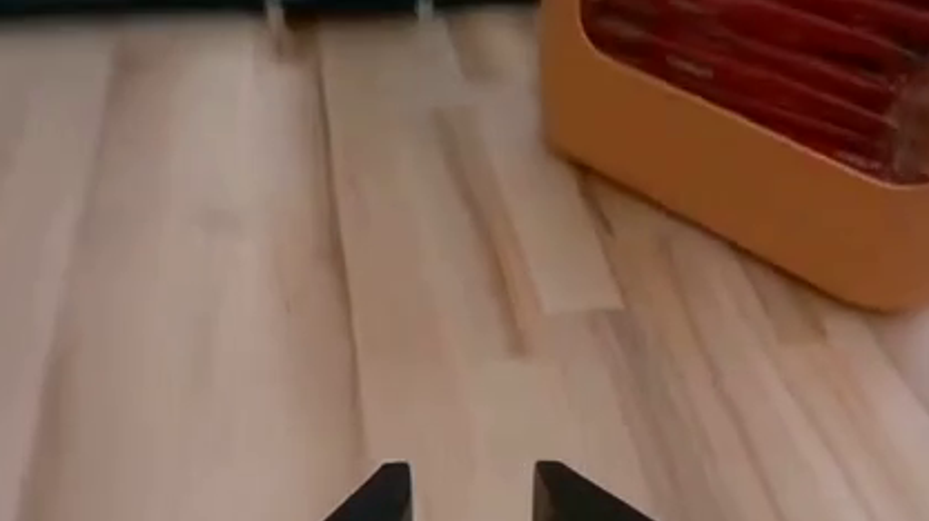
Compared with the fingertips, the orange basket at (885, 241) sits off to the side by 20 cm to the right.
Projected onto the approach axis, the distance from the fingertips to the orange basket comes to 23 cm.
